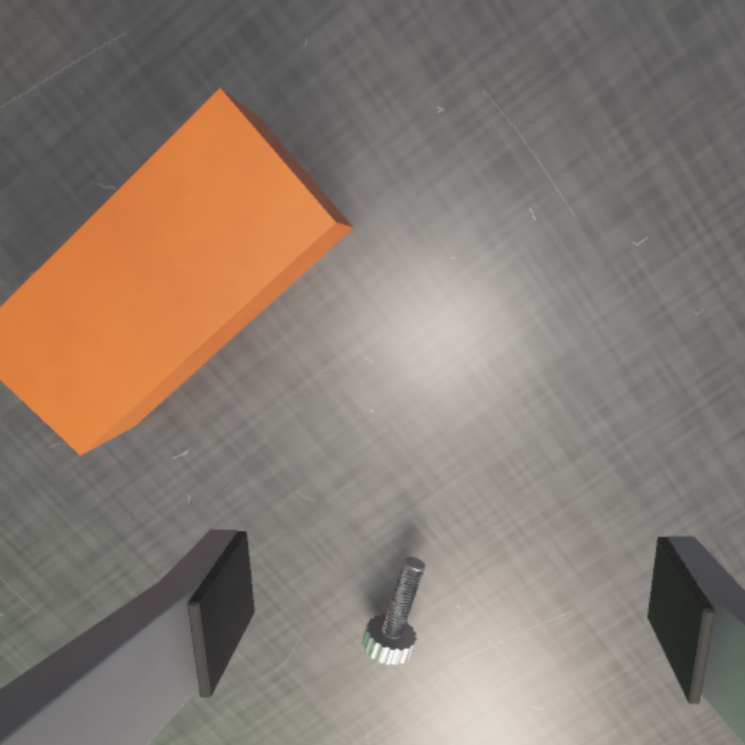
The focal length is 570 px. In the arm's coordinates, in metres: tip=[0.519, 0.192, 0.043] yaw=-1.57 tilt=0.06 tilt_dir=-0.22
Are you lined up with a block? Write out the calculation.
Block: at (160, 276)
Where the gripper would land: (450, 430)
Offset right in the picture ~ -0.101 m
Offset up in the picture ~ 0.068 m
Picture right, in the arm's axes = (cos(yaw), sin(yaw)) = (cos(-1.57), sin(-1.57)) = (0.001, -1.000)
Picture up, in the arm's axes = (-sin(yaw), cos(yaw)) = (1.000, 0.001)
Move = offset right * picture right + offset up * picture up = -0.101 * (0.001, -1.000) + 0.068 * (1.000, 0.001) = (0.068, 0.101) m
Goal = tip + move = (0.519, 0.192) + (0.068, 0.101) = (0.587, 0.293) m
Distance to move = sqrt(0.068**2 + 0.101**2) = 0.122 m
Lined up (within 0.02 m)? 0.122 >= 0.02, so no
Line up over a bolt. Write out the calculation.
Bolt: at (394, 629)
Where the gripper would land: (450, 430)
Offset right in the picture ~ -0.024 m
Offset up in the picture ~ -0.088 m
Picture right, in the arm's axes = (cos(yaw), sin(yaw)) = (cos(-1.57), sin(-1.57)) = (0.001, -1.000)
Picture up, in the arm's axes = (-sin(yaw), cos(yaw)) = (1.000, 0.001)
Move = offset right * picture right + offset up * picture up = -0.024 * (0.001, -1.000) + (-0.088) * (1.000, 0.001) = (-0.088, 0.024) m
Goal = tip + move = (0.519, 0.192) + (-0.088, 0.024) = (0.431, 0.216) m
Distance to move = sqrt((-0.088)**2 + 0.024**2) = 0.091 m
Already lined up (within 0.02 m)? 0.091 >= 0.02, so no
